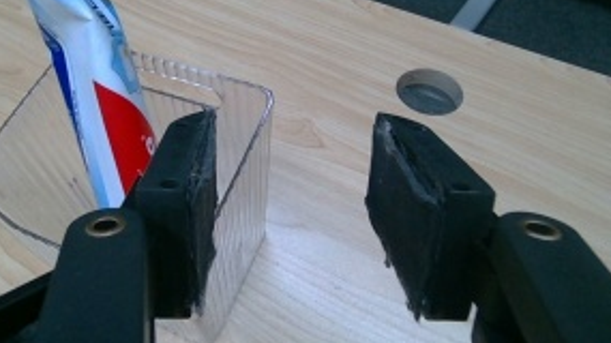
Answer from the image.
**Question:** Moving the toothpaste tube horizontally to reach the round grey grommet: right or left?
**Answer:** right

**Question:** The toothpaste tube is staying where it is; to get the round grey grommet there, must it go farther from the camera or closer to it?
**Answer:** closer

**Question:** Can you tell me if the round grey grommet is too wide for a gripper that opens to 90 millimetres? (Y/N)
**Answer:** N

